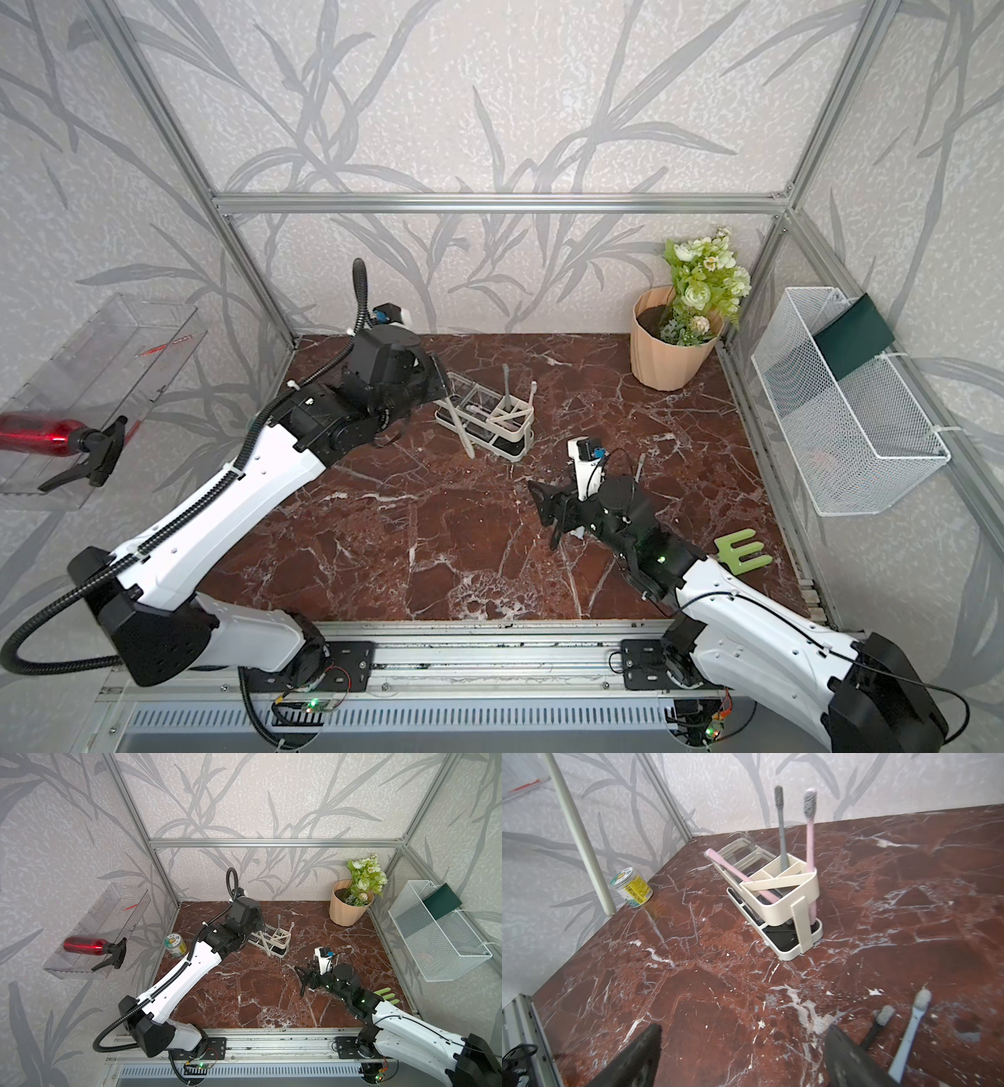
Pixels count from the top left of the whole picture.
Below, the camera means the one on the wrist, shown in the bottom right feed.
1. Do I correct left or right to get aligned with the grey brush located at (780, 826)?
right
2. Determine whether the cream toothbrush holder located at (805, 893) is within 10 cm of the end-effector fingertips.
No.
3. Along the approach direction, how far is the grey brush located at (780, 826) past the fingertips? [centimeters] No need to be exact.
21
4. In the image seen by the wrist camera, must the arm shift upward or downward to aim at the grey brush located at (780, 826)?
up
